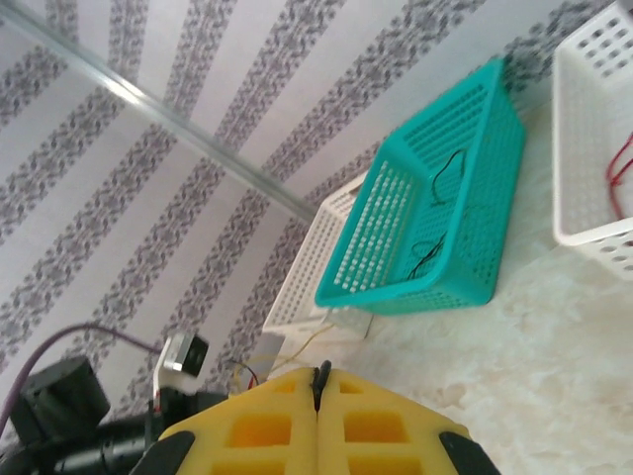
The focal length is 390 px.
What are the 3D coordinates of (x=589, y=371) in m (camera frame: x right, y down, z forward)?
(0.216, 0.103, 0.305)

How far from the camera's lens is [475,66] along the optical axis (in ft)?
1.796

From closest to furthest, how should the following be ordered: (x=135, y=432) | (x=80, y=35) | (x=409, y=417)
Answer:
(x=409, y=417) → (x=135, y=432) → (x=80, y=35)

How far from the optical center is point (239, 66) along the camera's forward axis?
0.722 meters

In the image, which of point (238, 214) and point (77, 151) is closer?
point (77, 151)

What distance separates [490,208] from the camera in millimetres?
442

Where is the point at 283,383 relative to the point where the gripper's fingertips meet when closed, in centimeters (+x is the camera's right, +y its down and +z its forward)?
(-0.8, -0.5, -1.1)

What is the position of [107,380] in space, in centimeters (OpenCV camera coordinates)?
(-40.8, 27.0, 75.1)

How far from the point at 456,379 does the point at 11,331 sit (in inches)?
29.87

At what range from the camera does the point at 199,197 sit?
924 mm

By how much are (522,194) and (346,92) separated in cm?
34.7

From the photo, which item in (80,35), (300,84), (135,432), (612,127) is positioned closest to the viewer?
(135,432)

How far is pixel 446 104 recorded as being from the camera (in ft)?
1.925

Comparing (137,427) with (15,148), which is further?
(15,148)

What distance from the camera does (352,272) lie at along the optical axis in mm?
599

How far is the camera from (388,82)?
62.8 centimetres

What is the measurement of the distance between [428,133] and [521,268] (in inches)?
12.05

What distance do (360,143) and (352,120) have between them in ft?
0.193

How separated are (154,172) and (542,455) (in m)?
0.864

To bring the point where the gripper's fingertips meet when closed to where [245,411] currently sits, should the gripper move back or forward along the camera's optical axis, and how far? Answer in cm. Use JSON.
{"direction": "back", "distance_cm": 2.2}

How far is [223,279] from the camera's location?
90.5 centimetres

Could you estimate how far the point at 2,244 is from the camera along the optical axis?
720mm

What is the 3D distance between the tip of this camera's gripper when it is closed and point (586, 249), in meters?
0.288

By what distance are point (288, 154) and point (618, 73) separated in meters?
0.609

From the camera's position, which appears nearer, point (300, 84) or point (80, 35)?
point (300, 84)

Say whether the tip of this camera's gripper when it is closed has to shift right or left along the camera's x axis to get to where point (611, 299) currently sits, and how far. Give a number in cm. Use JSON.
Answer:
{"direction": "right", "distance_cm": 24.5}

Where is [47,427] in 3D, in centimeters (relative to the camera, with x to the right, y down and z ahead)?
(-24.1, 16.6, 34.5)
